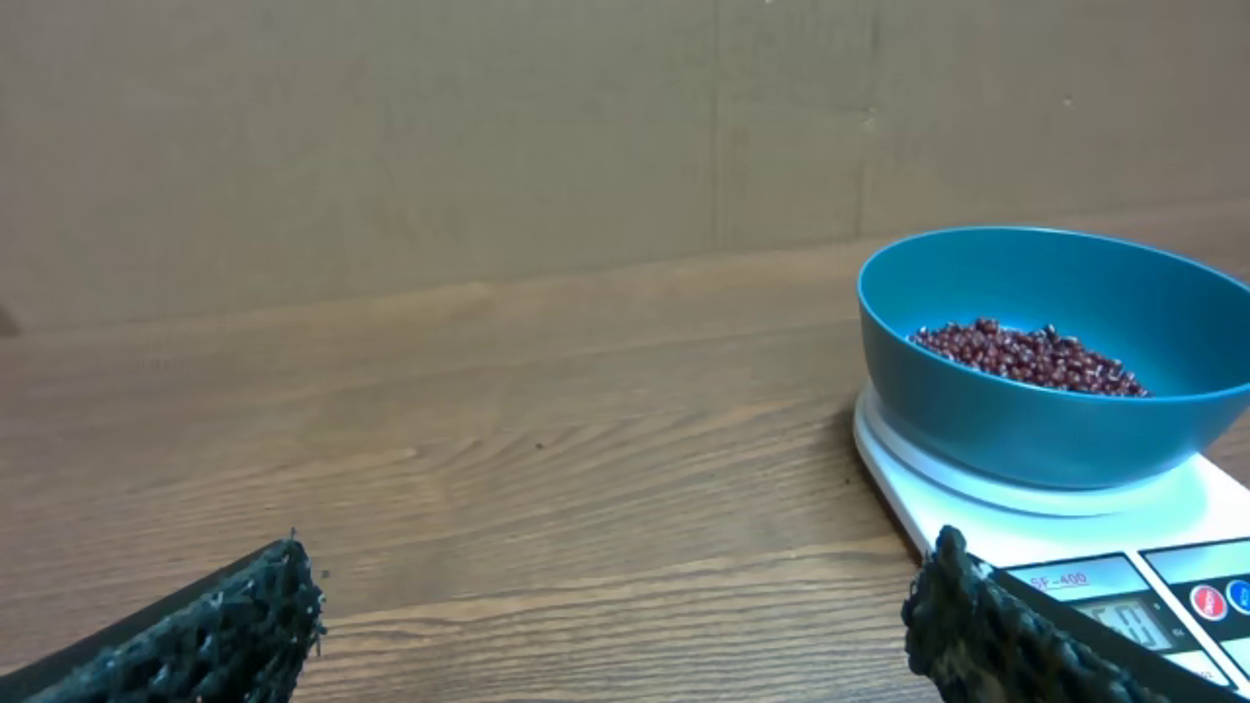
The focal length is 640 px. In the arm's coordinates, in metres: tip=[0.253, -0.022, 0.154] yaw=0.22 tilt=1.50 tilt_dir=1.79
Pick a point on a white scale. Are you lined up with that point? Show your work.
White scale: at (1129, 549)
Going straight down, the gripper lands: below the image
Error right in the image ≈ 0.203 m
Error up in the image ≈ 0.122 m
Image right, in the arm's axes = (cos(yaw), sin(yaw)) = (cos(0.22), sin(0.22)) = (0.976, 0.218)
Image up, in the arm's axes = (-sin(yaw), cos(yaw)) = (-0.218, 0.976)
Move = error right · image right + error up · image up = 0.203 · (0.976, 0.218) + 0.122 · (-0.218, 0.976) = (0.172, 0.163) m
Goal = tip + move = (0.253, -0.022) + (0.172, 0.163) = (0.425, 0.141) m
Distance to move = √(0.172² + 0.163²) = 0.237 m
Lined up (within 0.02 m)? 0.237 ≥ 0.02, so no
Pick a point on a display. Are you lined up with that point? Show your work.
Display: at (1139, 618)
Going straight down, the gripper lands: below the image
Error right in the image ≈ 0.188 m
Error up in the image ≈ 0.092 m
Image right, in the arm's axes = (cos(yaw), sin(yaw)) = (cos(0.22), sin(0.22)) = (0.976, 0.218)
Image up, in the arm's axes = (-sin(yaw), cos(yaw)) = (-0.218, 0.976)
Move = error right · image right + error up · image up = 0.188 · (0.976, 0.218) + 0.092 · (-0.218, 0.976) = (0.163, 0.131) m
Goal = tip + move = (0.253, -0.022) + (0.163, 0.131) = (0.416, 0.109) m
Distance to move = √(0.163² + 0.131²) = 0.209 m
Lined up (within 0.02 m)? 0.209 ≥ 0.02, so no
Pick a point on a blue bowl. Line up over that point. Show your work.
Blue bowl: at (1153, 309)
Going straight down, the gripper lands: below the image
Error right in the image ≈ 0.261 m
Error up in the image ≈ 0.220 m
Image right, in the arm's axes = (cos(yaw), sin(yaw)) = (cos(0.22), sin(0.22)) = (0.976, 0.218)
Image up, in the arm's axes = (-sin(yaw), cos(yaw)) = (-0.218, 0.976)
Move = error right · image right + error up · image up = 0.261 · (0.976, 0.218) + 0.220 · (-0.218, 0.976) = (0.207, 0.272) m
Goal = tip + move = (0.253, -0.022) + (0.207, 0.272) = (0.460, 0.250) m
Distance to move = √(0.207² + 0.272²) = 0.342 m
Lined up before moving (within 0.02 m)? 0.342 ≥ 0.02, so no
